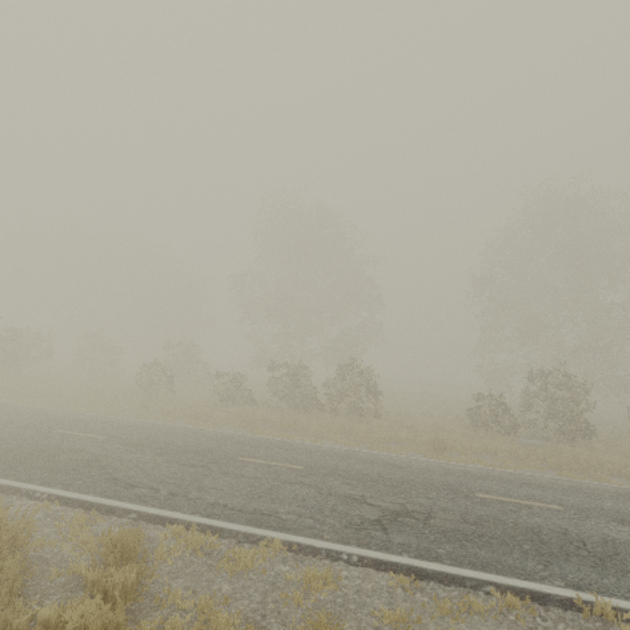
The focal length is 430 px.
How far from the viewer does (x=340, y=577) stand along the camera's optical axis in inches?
227

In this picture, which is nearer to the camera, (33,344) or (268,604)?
(268,604)

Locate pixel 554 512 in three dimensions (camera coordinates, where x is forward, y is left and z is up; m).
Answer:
(8.56, -4.99, -4.11)

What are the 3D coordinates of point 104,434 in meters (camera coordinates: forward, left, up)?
(12.52, 6.11, -3.52)

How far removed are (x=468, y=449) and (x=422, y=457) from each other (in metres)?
2.39

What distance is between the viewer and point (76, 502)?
25.4 feet

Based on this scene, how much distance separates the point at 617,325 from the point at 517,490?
91.4ft

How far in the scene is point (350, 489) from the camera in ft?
29.9

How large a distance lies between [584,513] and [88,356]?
104 feet

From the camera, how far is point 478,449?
624 inches

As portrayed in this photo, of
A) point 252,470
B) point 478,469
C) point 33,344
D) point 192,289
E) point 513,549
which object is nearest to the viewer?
point 513,549

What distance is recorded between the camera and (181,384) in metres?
28.8

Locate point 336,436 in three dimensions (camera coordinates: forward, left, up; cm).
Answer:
(1631, -84, -472)

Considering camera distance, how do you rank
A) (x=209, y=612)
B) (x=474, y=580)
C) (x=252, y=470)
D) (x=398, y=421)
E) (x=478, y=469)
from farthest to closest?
(x=398, y=421)
(x=478, y=469)
(x=252, y=470)
(x=474, y=580)
(x=209, y=612)

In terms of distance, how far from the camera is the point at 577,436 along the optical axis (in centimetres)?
1883

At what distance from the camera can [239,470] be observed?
32.5 ft

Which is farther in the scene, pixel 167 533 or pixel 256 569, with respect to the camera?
pixel 167 533

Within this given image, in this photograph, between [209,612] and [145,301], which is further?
[145,301]
